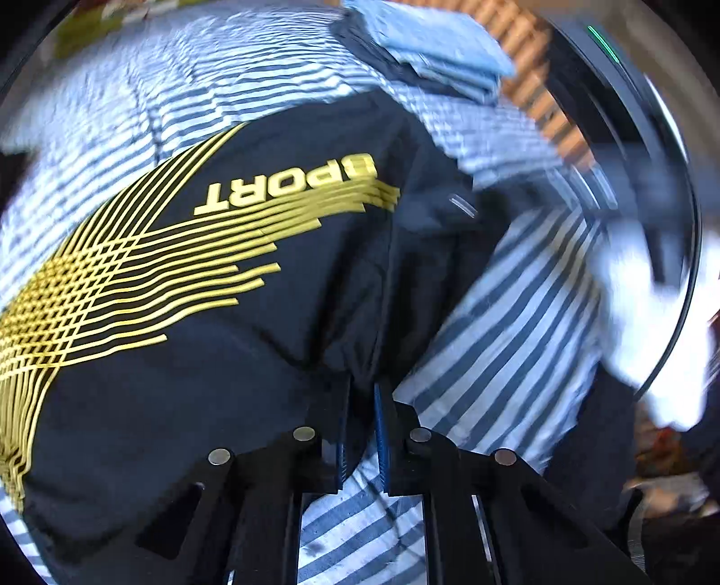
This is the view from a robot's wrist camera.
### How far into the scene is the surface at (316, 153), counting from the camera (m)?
0.19 metres.

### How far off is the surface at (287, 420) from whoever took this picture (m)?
0.13 metres.

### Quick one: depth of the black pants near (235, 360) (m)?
0.14 metres.

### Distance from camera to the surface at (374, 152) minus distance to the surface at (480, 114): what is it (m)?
-0.16 metres.

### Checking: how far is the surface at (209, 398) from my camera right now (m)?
0.13 metres.

